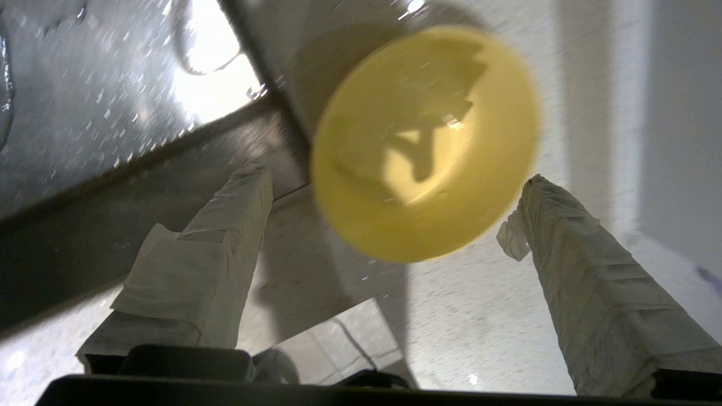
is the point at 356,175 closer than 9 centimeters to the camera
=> No.
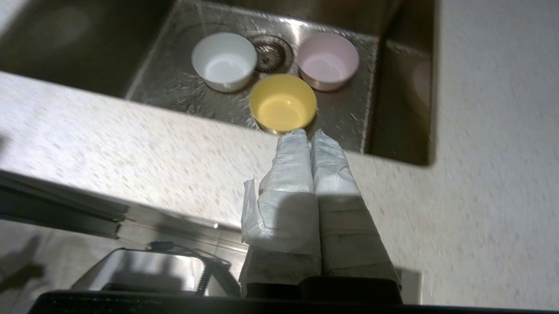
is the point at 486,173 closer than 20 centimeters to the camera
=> No.
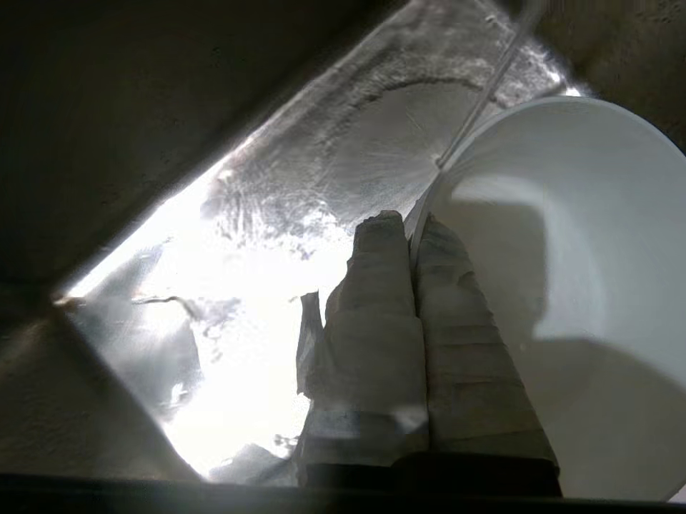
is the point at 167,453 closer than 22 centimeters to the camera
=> No.
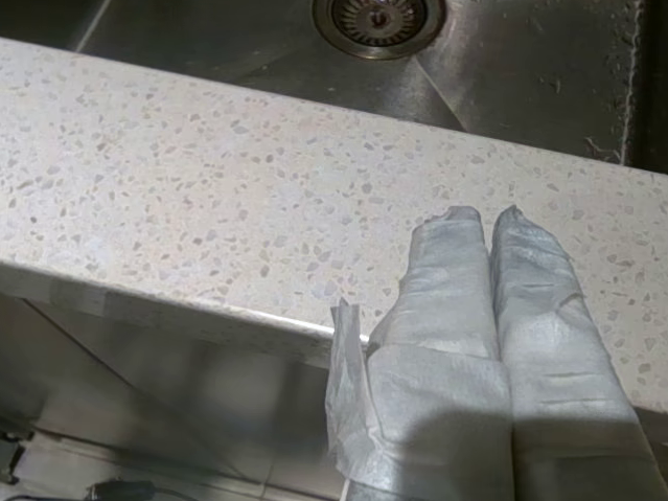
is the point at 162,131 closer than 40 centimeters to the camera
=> Yes.
